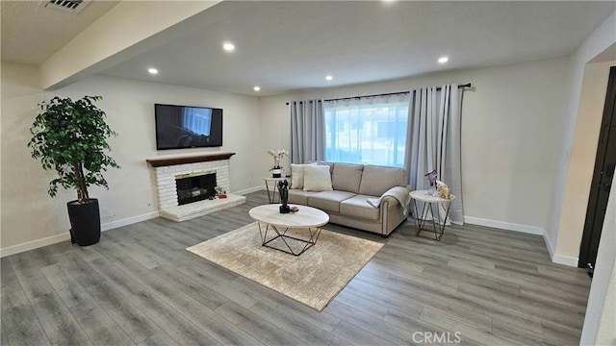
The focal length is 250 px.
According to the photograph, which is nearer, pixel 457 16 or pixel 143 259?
pixel 457 16

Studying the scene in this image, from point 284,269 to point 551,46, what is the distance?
3.78 metres

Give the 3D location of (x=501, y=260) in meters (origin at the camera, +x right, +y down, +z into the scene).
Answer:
(2.19, 0.99, 2.85)

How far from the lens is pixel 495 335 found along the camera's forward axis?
1.82 meters

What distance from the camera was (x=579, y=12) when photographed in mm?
1923

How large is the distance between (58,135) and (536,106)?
238 inches

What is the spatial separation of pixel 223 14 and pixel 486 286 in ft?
10.0

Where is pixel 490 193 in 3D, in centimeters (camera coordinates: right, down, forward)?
(274, 31, 381)

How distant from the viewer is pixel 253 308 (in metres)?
2.14

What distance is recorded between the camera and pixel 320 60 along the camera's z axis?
318cm

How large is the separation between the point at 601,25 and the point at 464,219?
9.03ft

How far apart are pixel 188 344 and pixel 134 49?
2.18 metres

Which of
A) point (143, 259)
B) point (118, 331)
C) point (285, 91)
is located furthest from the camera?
point (285, 91)

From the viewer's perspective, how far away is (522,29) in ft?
7.46

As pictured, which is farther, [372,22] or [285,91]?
[285,91]

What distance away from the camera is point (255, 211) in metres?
3.35

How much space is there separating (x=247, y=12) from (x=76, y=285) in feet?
9.91

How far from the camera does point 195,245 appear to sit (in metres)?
3.34

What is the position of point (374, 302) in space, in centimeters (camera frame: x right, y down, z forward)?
(58, 113, 221)

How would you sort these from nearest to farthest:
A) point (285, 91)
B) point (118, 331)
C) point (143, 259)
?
1. point (118, 331)
2. point (143, 259)
3. point (285, 91)

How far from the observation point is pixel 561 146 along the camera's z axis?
3088 mm

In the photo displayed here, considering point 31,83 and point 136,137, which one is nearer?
point 31,83

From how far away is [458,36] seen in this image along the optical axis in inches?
95.5
